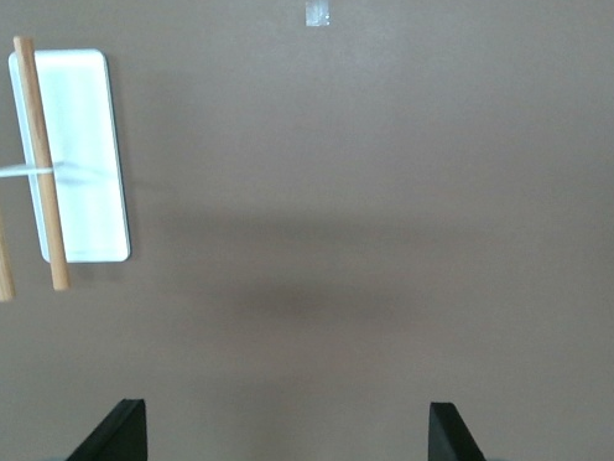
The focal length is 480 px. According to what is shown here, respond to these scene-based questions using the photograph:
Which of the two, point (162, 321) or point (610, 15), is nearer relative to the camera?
point (610, 15)

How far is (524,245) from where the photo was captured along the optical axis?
0.56 metres

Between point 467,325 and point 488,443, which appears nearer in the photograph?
point 467,325

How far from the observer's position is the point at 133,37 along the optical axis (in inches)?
20.56

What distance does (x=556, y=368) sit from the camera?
1.941 feet

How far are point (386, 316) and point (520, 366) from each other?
0.599ft

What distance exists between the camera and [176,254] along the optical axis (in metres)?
0.58

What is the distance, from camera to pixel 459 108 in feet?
1.71

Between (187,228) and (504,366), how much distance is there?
1.399ft

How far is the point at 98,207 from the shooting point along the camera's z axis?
0.56m

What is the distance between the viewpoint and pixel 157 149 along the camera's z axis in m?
0.55

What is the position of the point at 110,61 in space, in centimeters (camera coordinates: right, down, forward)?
(-21.6, -18.6, 53.0)

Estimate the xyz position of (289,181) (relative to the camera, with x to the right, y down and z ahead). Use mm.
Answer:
(-20, -56, 552)

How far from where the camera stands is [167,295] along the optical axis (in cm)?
59.4

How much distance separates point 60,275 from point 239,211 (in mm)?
198

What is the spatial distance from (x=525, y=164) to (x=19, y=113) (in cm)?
57.5

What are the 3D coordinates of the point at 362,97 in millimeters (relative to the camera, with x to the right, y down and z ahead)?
(61, -146, 525)

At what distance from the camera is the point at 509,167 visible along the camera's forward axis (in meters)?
0.54

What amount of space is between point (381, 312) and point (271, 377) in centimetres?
16.5

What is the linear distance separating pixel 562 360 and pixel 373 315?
0.25 metres

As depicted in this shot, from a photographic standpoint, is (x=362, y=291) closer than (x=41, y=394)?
Yes
